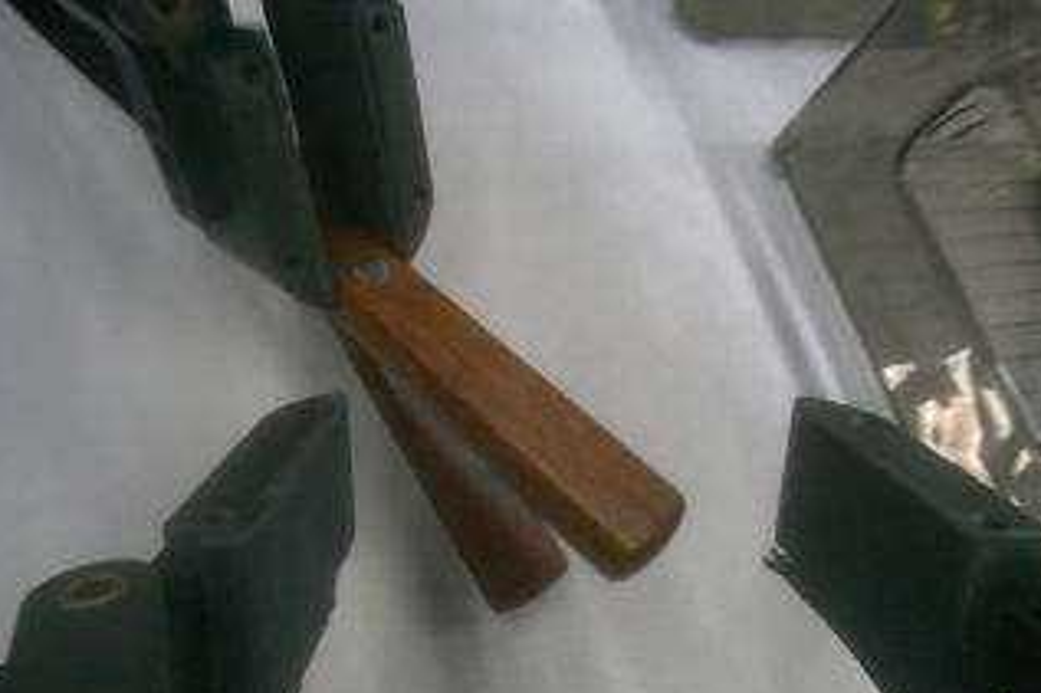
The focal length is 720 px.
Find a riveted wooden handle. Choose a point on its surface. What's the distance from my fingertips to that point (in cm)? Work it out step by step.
Where the fingertips would meet: at (558, 437), depth ≈ 11.2 cm
Riveted wooden handle: at (573, 471), depth ≈ 10.2 cm
Forward = object depth − fingertip depth = 10.2 − 11.2 = -1.0 cm
Right of the fingertips ≈ 0.1 cm
Down from the fingertips ≈ 0.4 cm
Straight-line distance = √(forward² + right² + down²) = √((-1.0)² + 0.1² + 0.4²) = 1.1 cm
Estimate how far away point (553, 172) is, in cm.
18.4
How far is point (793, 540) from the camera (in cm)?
9.3
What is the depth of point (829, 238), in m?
0.193
